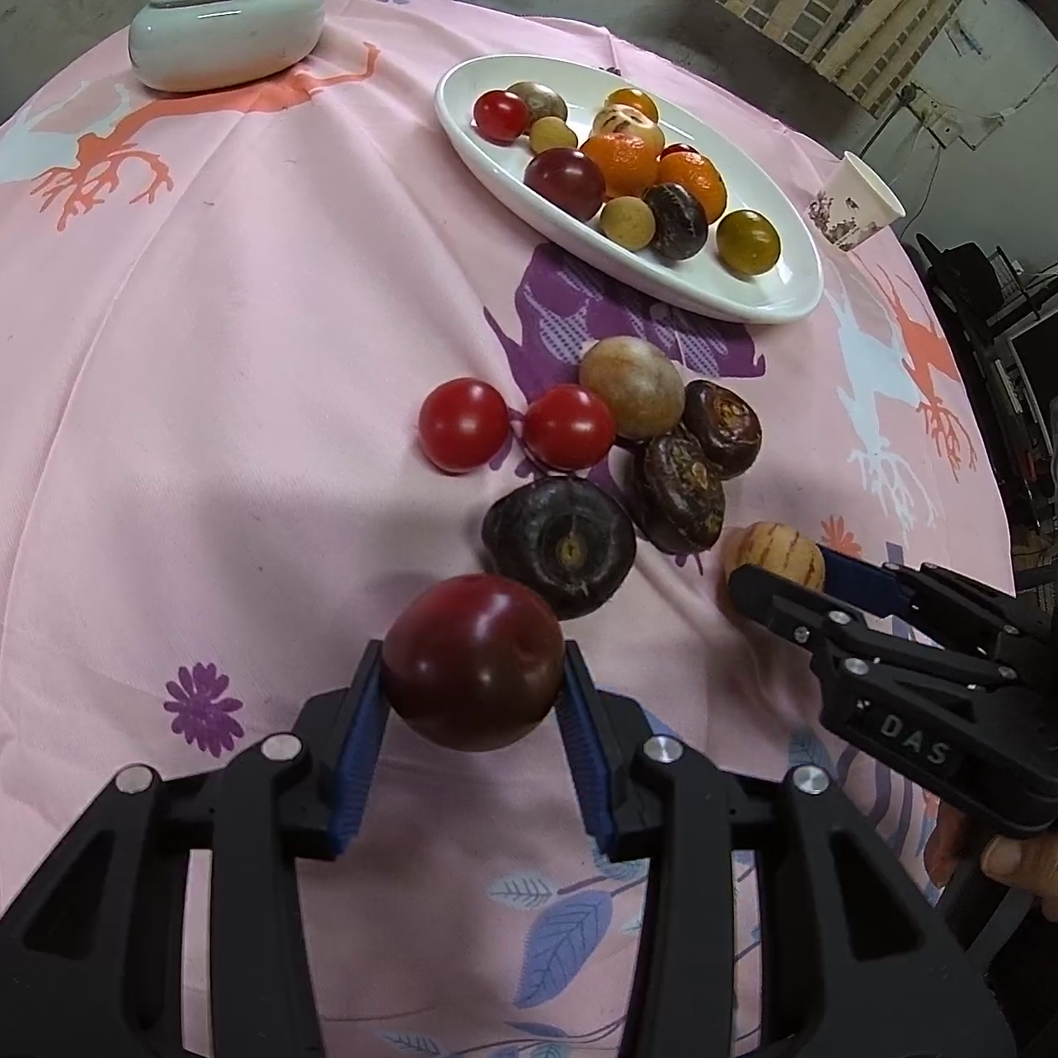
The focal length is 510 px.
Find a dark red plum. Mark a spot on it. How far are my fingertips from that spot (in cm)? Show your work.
Where the fingertips would meet: pixel (469, 656), depth ≈ 13.1 cm
Dark red plum: pixel (475, 662), depth ≈ 9.6 cm
Ahead = object depth − fingertip depth = 9.6 − 13.1 = -3.5 cm
Right of the fingertips ≈ 0.1 cm
Down from the fingertips ≈ -0.8 cm
Straight-line distance = √(ahead² + right² + down²) = √((-3.5)² + 0.1² + (-0.8)²) = 3.6 cm
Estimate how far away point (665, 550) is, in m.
0.173
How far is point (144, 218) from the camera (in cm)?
16.4
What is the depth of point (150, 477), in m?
0.142
